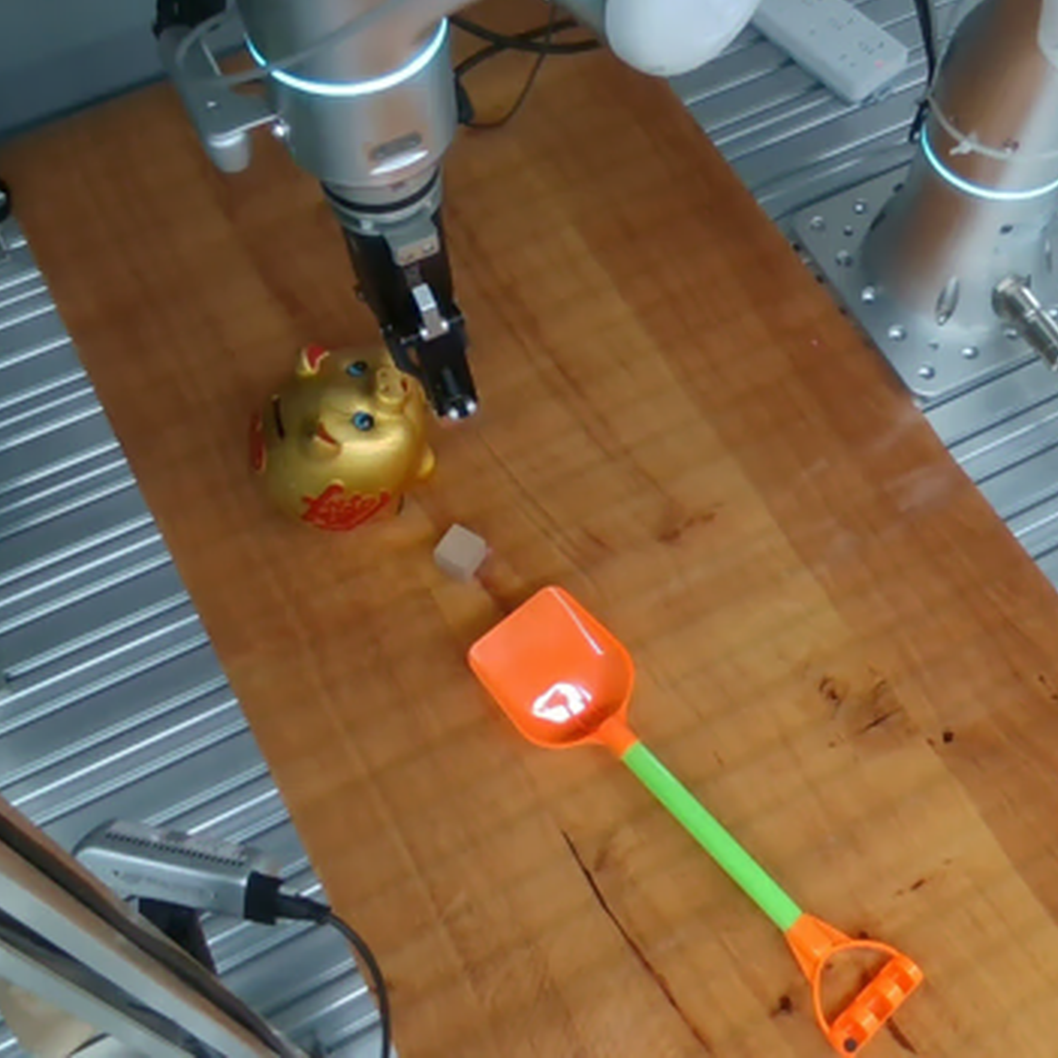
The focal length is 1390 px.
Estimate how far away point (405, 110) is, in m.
0.709
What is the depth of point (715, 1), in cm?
64.1
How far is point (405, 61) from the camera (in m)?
0.684
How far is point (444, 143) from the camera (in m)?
0.754
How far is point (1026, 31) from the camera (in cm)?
94.7
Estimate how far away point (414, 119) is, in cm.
71.9
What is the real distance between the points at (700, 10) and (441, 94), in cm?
16.0
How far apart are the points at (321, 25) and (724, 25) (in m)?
0.190
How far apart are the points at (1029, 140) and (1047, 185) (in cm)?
6.4
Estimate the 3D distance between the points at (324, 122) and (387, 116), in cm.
3.3
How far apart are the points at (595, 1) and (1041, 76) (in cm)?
45.8
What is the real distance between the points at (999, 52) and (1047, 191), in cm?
14.5
